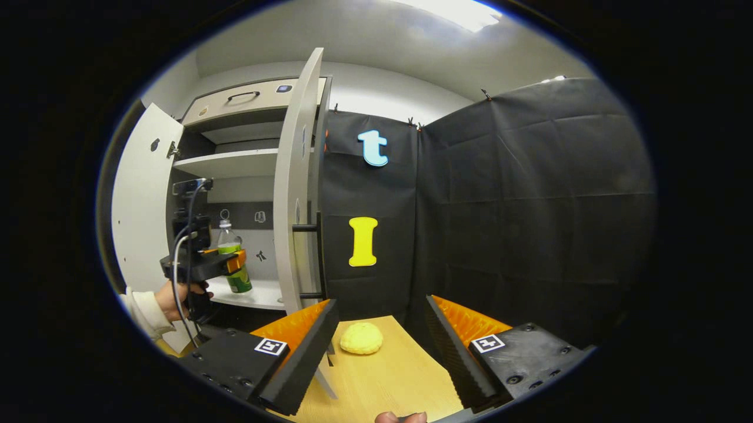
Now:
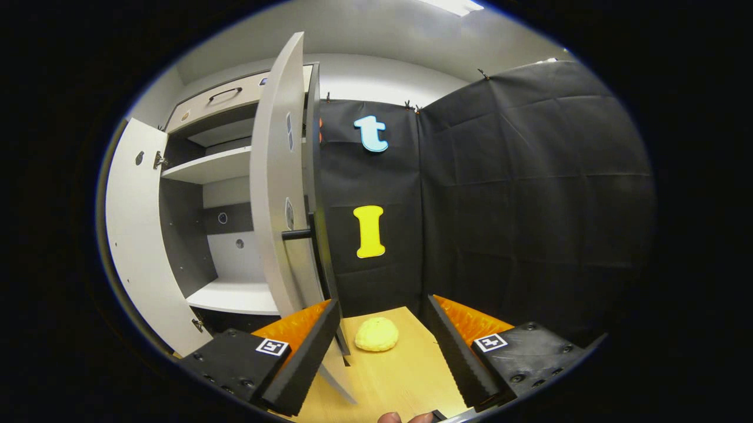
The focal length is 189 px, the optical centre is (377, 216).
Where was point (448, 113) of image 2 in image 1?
[448, 132]
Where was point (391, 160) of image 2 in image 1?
[389, 175]
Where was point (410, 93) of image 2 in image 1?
[414, 109]
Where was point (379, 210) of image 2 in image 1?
[373, 222]
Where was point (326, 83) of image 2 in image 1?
[335, 94]
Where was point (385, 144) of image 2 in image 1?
[385, 159]
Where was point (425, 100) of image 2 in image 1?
[427, 118]
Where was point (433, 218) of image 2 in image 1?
[425, 233]
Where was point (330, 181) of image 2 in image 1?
[330, 190]
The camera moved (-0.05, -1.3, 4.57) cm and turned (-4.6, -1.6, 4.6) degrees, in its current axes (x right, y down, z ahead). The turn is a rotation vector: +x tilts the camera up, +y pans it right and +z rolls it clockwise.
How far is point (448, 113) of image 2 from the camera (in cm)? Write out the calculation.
Same point in image 1: (448, 132)
Lens distortion: too large to triangulate
Depth by eye: about 90.3 cm
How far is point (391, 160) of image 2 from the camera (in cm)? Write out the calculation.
Same point in image 1: (389, 175)
Lens distortion: too large to triangulate
Depth by eye: about 114.2 cm
